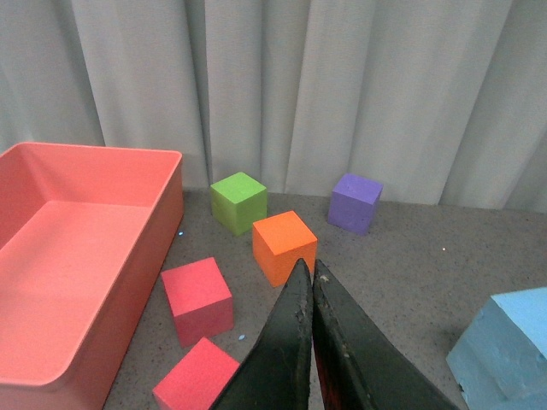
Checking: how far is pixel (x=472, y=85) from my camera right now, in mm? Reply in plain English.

The z-distance from the camera to pixel (x=472, y=85) is 460 mm.

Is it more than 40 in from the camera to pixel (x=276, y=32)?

No

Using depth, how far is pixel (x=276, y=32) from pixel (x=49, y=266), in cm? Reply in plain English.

Measured in 3D, the distance from pixel (x=276, y=32) to pixel (x=49, y=266) is 43 cm.

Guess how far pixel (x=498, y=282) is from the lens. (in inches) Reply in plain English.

Pixel (x=498, y=282) is at a depth of 18 in.

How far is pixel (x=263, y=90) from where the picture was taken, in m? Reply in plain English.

In camera coordinates, pixel (x=263, y=90) has a depth of 0.51 m.

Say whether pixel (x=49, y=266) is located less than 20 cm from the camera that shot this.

No

